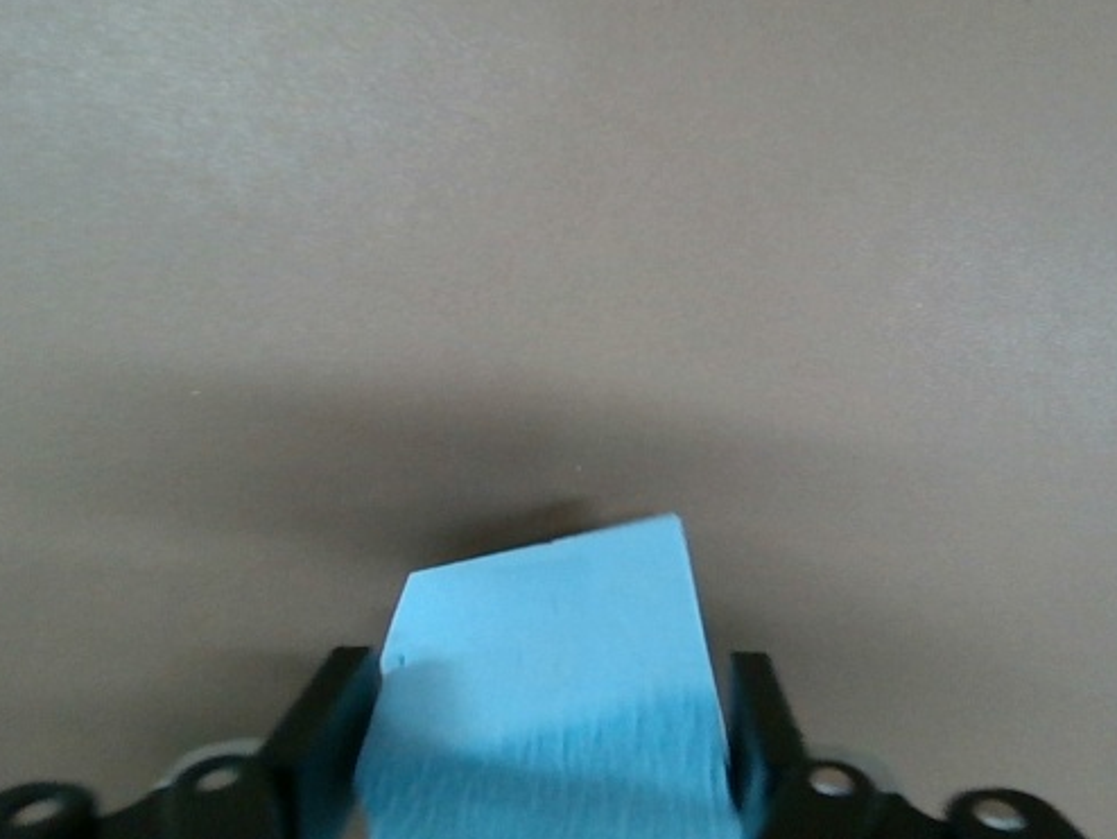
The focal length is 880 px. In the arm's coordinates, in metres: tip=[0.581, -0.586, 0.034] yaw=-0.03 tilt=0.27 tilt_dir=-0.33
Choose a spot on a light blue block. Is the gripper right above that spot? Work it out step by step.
Light blue block: at (546, 702)
Going straight down, the gripper lands at: (551, 689)
Error right in the picture ≈ -0.004 m
Error up in the picture ≈ 0.010 m
Picture right, in the arm's axes = (cos(yaw), sin(yaw)) = (cos(-0.03), sin(-0.03)) = (1.000, -0.030)
Picture up, in the arm's axes = (-sin(yaw), cos(yaw)) = (0.030, 1.000)
Move = error right × picture right + error up × picture up = -0.004 × (1.000, -0.030) + 0.010 × (0.030, 1.000) = (-0.004, 0.010) m
Goal = tip + move = (0.581, -0.586) + (-0.004, 0.010) = (0.577, -0.576) m
Length of the move = √((-0.004)² + 0.010²) = 0.011 m
Lined up (within 0.02 m)? 0.011 < 0.02, so yes
